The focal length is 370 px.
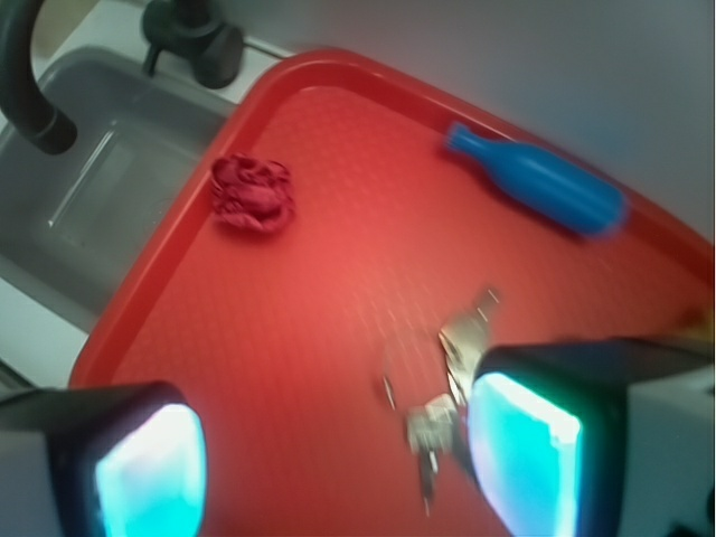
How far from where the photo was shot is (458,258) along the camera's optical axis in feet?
0.732

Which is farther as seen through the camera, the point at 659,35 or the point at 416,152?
the point at 416,152

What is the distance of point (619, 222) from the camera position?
0.674ft

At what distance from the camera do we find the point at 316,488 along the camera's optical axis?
19.6cm

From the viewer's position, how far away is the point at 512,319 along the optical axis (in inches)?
8.49

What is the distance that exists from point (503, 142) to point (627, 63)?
7.3cm

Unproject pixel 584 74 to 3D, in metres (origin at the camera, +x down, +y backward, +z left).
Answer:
(-0.107, -0.185, -0.131)

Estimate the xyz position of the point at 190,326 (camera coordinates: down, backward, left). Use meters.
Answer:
(0.030, -0.213, 0.087)

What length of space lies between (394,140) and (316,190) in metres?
0.062

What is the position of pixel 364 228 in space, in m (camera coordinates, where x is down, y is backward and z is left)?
(-0.028, -0.227, -0.015)

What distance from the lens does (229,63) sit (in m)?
0.242

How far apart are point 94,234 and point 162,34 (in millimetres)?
152

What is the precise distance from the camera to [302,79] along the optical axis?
0.801 ft

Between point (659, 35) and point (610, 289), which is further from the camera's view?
point (610, 289)

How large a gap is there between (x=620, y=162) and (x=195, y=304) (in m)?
0.272

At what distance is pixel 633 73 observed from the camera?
17.1 centimetres

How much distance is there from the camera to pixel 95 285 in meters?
0.263

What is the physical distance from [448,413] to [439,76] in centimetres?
20.4

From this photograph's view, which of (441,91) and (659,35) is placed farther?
(441,91)

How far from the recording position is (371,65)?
0.780ft

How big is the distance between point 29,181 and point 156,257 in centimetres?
15.9
